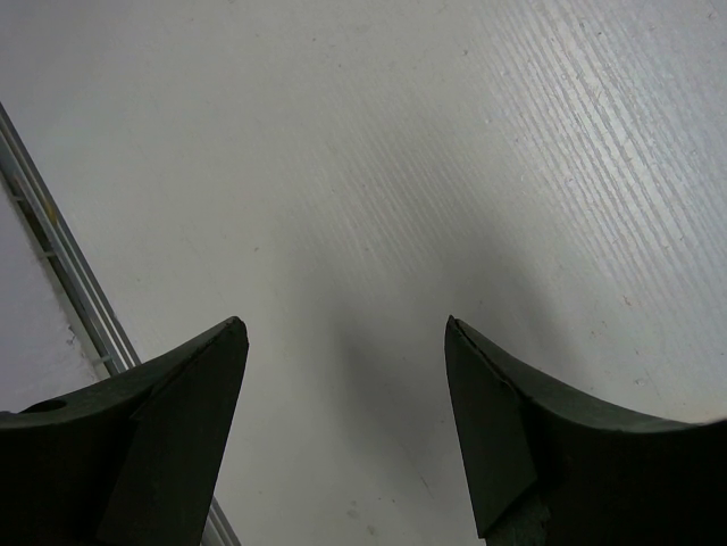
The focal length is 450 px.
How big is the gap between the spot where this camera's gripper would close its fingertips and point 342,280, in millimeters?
110

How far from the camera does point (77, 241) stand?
0.330m

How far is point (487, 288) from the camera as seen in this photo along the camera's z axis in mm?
230

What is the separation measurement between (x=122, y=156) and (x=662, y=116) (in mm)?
315

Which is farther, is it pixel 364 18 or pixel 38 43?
pixel 38 43

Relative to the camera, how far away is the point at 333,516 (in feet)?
0.942

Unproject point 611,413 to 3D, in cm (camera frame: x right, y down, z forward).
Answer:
(4.2, 2.2, 7.4)

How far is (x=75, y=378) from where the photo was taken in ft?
1.135

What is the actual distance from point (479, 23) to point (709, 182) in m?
0.125

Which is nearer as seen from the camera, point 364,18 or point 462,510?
point 364,18

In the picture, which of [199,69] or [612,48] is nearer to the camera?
[612,48]

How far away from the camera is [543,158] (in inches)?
8.30

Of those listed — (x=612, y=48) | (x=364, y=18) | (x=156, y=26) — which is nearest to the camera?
(x=612, y=48)

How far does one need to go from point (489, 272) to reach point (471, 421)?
0.126m

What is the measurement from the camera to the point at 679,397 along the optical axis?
20.7cm

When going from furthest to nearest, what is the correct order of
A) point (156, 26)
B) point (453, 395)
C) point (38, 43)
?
1. point (38, 43)
2. point (156, 26)
3. point (453, 395)

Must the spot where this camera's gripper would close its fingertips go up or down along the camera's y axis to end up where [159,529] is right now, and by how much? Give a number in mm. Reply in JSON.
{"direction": "down", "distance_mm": 33}

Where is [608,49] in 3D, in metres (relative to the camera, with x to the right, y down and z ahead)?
(0.108, -0.102, 0.195)

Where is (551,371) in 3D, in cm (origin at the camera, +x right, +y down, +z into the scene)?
(9.5, 4.6, 22.5)

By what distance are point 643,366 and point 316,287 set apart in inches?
6.87

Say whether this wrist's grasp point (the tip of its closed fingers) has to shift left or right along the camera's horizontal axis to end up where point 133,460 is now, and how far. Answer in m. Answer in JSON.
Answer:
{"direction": "left", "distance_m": 0.034}

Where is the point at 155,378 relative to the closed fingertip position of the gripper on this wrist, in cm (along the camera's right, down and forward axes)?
(-3.7, 0.4, -5.8)

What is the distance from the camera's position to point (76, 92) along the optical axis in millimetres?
306

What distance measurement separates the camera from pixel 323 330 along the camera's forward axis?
267mm

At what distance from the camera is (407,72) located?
0.226m

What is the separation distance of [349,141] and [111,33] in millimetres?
184

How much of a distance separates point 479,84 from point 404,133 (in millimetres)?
43
